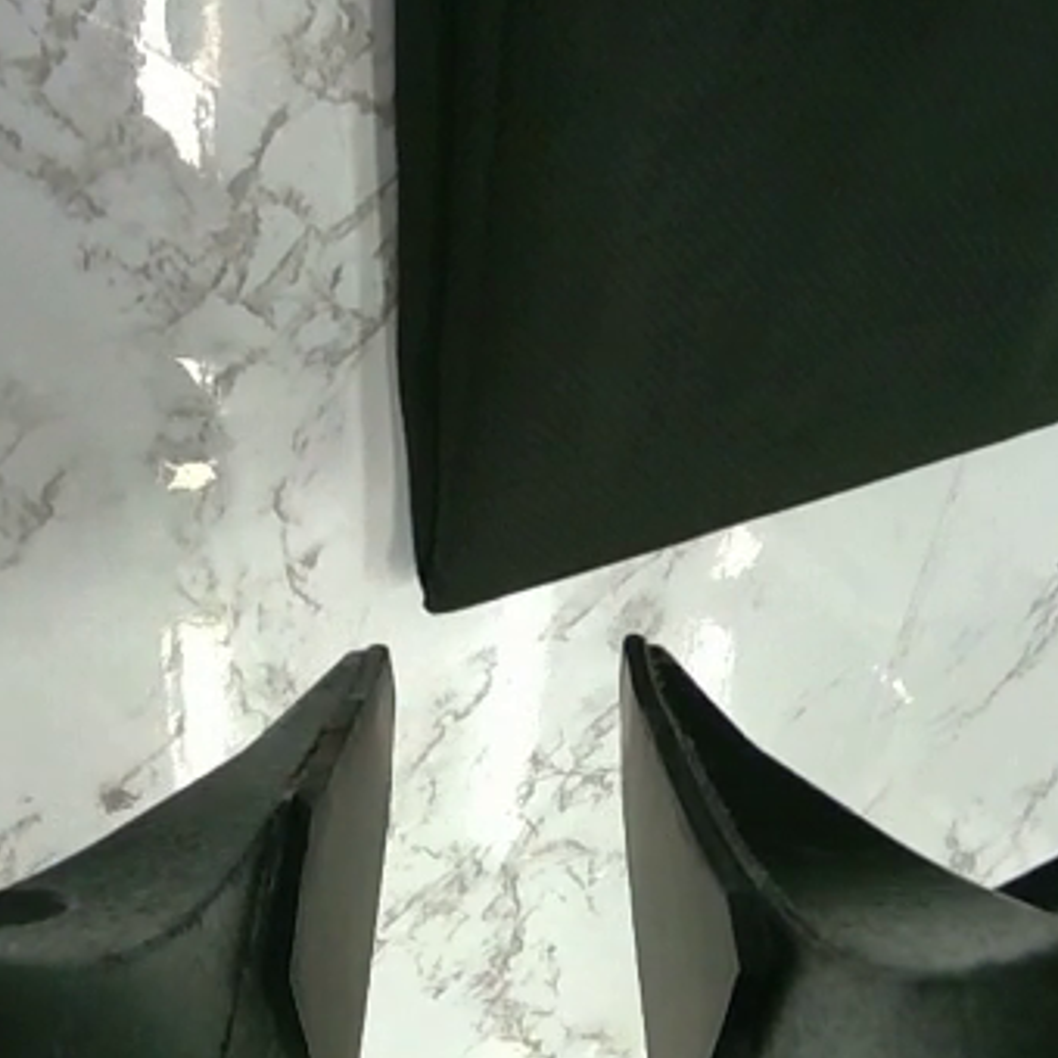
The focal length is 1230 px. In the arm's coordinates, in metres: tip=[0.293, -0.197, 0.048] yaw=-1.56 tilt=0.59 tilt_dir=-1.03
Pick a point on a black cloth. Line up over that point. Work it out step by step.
Black cloth: at (872, 119)
Where the gripper would land: (362, 516)
Gap right in the image ≈ 0.079 m
Gap up in the image ≈ 0.048 m
Image right, in the arm's axes = (cos(yaw), sin(yaw)) = (cos(-1.56), sin(-1.56)) = (0.011, -1.000)
Image up, in the arm's axes = (-sin(yaw), cos(yaw)) = (1.000, 0.011)
Move = gap right × image right + gap up × image up = 0.079 × (0.011, -1.000) + 0.048 × (1.000, 0.011) = (0.049, -0.078) m
Goal = tip + move = (0.293, -0.197) + (0.049, -0.078) = (0.342, -0.275) m
Distance to move = √(0.049² + (-0.078)²) = 0.092 m
Lined up already (within 0.02 m)? 0.092 ≥ 0.02, so no
